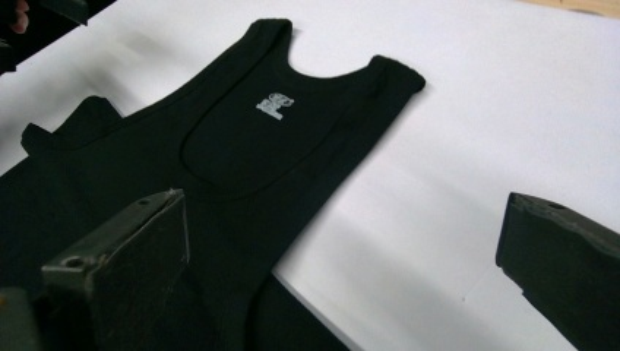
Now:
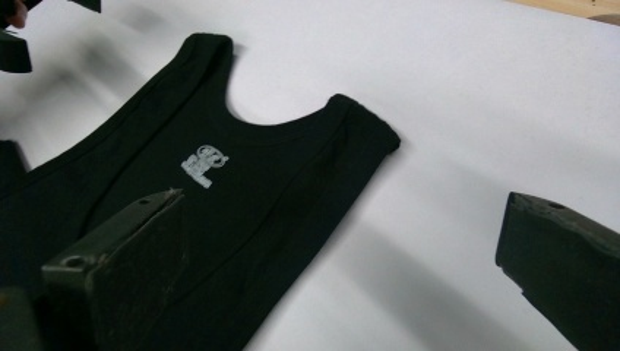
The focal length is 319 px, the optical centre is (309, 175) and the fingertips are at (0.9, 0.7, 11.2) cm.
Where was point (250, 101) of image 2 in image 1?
[309, 63]
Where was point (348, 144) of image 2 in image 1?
[386, 87]
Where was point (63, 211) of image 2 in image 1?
[162, 139]
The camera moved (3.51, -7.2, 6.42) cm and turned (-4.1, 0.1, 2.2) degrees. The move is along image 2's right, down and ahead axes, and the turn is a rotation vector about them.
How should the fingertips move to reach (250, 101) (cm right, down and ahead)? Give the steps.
In image 1: (309, 63)
Lens distortion: small
With the camera's turn undone = (309, 63) rotated by (4.1, -0.1, -2.2) degrees = (304, 37)
Disparity in y = 37 - 101 = -64 px
Pixels from centre = 37 - 175 = -138 px
Depth = (focal length × move down - pixels from centre × move ahead) / disparity = (319 × (-7.2) - (-138) × 6.42) / (-64) = (-2296.8 - (-885.96)) / (-64) = -1410.84 / (-64) = 22.0 cm
Right of the camera = (x - centre x) × depth / focal length = (250 - 309) × 22.0 / 319 = -4.1 cm
Down from the camera = (y - centre y) × depth / focal length = (101 - 175) × 22.0 / 319 = -5.1 cm
From the fingertips = (right, down, depth) - fingertips = (-4.1, -5.1, 22.0) - (0.9, 0.7, 11.2) = (-5.0, -5.8, 10.8) cm
Between the fingers? no
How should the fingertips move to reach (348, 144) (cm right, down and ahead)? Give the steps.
In image 1: (386, 87)
Lens distortion: small
With the camera's turn undone = (386, 87) rotated by (4.1, -0.1, -2.2) degrees = (383, 59)
Disparity in y = 59 - 144 = -85 px
Pixels from centre = 59 - 175 = -116 px
Depth = (focal length × move down - pixels from centre × move ahead) / disparity = (319 × (-7.2) - (-116) × 6.42) / (-85) = (-2296.8 - (-744.72)) / (-85) = -1552.08 / (-85) = 18.3 cm
Right of the camera = (x - centre x) × depth / focal length = (348 - 309) × 18.3 / 319 = 2.2 cm
Down from the camera = (y - centre y) × depth / focal length = (144 - 175) × 18.3 / 319 = -1.8 cm
From the fingertips = (right, down, depth) - fingertips = (2.2, -1.8, 18.3) - (0.9, 0.7, 11.2) = (1.3, -2.5, 7.1) cm
Between the fingers? no
